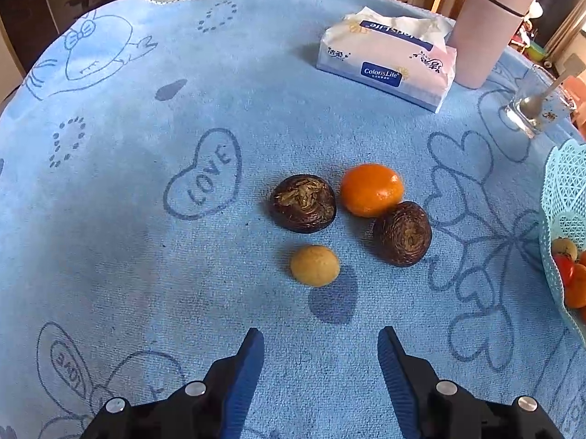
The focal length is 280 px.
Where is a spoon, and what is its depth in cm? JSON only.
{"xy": [534, 109], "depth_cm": 22.2}
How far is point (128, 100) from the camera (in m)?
0.206
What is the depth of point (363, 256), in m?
0.184
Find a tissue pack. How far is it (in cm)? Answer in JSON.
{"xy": [386, 66], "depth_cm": 20.5}
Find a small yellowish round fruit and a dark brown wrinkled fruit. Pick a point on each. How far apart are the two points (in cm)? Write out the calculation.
Small yellowish round fruit: at (314, 265), depth ~ 15.8 cm
Dark brown wrinkled fruit: at (304, 203), depth ~ 16.7 cm
Gap across the image ~ 3.8 cm
Depth gap = 16.7 - 15.8 = 0.9 cm
Total distance = sqrt(gap across the image**2 + depth gap**2) = sqrt(3.8**2 + 0.9**2) = 3.9 cm
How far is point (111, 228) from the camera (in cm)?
16.9
